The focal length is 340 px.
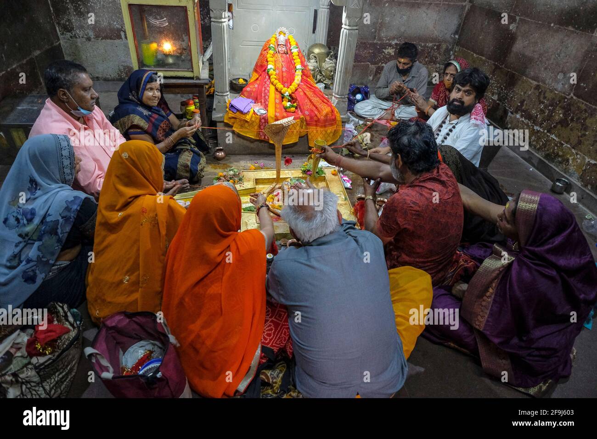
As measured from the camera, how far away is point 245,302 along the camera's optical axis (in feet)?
7.18

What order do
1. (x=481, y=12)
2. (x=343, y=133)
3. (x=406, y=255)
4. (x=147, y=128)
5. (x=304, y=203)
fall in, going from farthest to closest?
(x=481, y=12) > (x=343, y=133) > (x=147, y=128) > (x=406, y=255) > (x=304, y=203)

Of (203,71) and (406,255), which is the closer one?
(406,255)

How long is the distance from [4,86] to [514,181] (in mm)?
7518

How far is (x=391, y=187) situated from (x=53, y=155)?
136 inches

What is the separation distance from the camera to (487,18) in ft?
21.7

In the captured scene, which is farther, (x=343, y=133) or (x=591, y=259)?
(x=343, y=133)

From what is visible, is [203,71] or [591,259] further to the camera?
[203,71]

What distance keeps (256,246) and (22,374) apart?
1.60 m

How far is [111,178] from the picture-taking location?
2.41 m

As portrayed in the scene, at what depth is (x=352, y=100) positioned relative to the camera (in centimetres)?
659

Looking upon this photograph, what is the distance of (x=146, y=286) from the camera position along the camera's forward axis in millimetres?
2469

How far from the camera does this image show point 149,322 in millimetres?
2189

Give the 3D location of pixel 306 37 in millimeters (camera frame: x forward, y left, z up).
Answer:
(7078, -166, 3758)

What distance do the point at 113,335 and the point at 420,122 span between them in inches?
110

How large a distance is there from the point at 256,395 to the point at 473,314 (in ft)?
5.40

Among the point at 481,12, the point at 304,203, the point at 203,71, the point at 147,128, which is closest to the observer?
the point at 304,203

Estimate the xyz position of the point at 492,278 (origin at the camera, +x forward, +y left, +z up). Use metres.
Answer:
(2.45, -1.38, -0.42)

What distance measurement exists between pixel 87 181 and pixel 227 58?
262 centimetres

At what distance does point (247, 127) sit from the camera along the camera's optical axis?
496 centimetres

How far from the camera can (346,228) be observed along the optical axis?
248cm

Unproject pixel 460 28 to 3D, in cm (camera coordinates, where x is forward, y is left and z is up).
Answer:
(738, -348, 411)

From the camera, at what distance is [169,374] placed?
1.87 metres
